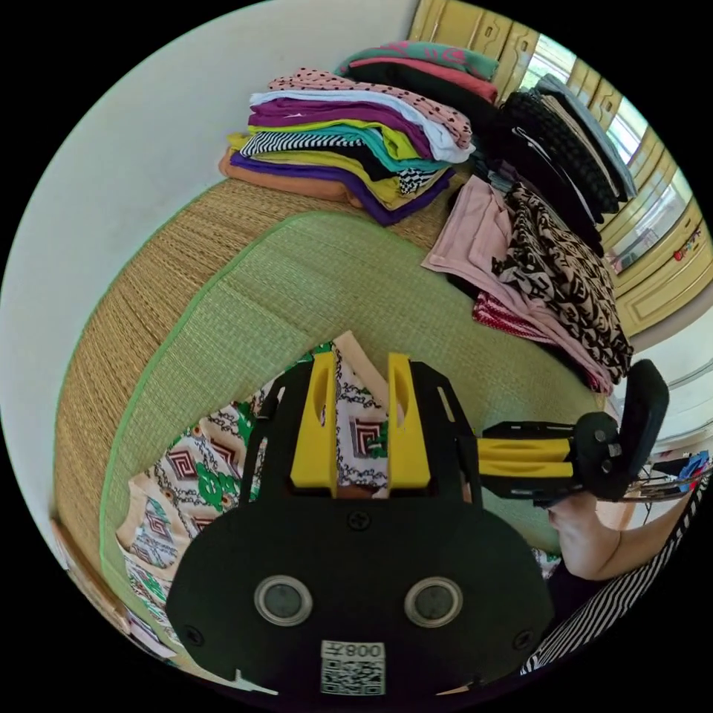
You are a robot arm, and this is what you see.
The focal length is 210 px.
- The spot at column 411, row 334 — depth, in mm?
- 288 mm
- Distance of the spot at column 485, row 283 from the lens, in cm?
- 30.1 cm
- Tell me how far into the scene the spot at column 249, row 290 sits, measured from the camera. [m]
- 0.265 m
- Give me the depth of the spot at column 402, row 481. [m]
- 0.062 m
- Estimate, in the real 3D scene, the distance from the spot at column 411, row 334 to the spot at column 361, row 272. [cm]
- 12.2 cm
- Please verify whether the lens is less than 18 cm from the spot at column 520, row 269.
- nope
